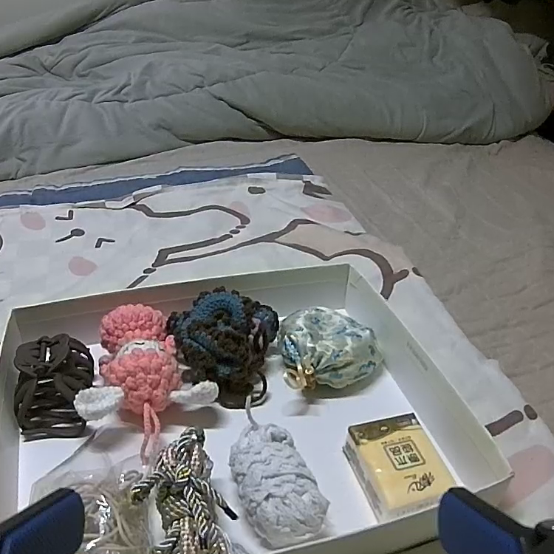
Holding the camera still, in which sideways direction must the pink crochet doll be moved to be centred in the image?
Right.
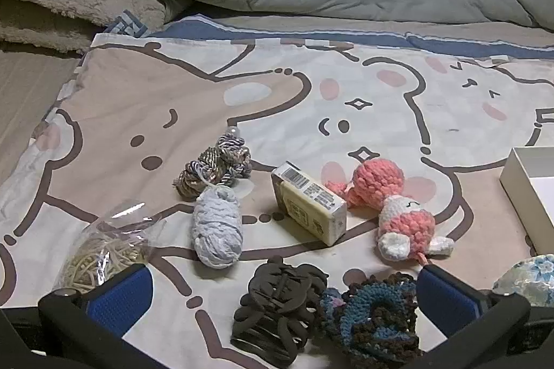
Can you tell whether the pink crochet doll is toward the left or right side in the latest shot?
Right.
